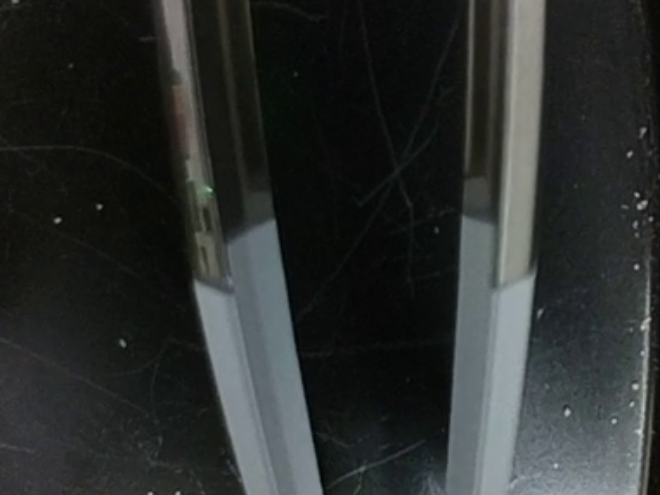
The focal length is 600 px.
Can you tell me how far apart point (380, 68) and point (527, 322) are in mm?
44

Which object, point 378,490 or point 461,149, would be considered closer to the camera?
point 461,149

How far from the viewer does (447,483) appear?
99 millimetres

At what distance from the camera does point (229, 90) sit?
0.077 meters

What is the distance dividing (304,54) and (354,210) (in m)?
0.022

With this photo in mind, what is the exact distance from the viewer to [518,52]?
0.072m

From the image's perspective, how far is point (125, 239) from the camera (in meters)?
0.087

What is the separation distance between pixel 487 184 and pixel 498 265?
0.012m

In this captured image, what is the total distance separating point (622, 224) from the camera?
3.13 inches

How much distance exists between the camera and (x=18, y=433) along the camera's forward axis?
0.104 meters

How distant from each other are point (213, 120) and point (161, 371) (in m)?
0.043

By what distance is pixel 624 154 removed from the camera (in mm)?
76

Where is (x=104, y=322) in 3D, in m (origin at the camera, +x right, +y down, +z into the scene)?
(-0.037, 0.012, 0.093)

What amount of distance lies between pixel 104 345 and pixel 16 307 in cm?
1.8

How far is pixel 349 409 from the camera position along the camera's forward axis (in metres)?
0.095

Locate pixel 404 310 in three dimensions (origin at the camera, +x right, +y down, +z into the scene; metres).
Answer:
(0.011, 0.009, 0.088)

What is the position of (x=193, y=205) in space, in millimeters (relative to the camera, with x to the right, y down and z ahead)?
(-20, -6, 84)

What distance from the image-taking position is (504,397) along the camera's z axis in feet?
0.300

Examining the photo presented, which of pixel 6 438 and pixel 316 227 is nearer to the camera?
pixel 316 227

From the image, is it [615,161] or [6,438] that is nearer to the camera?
[615,161]

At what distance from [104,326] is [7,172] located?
0.096ft
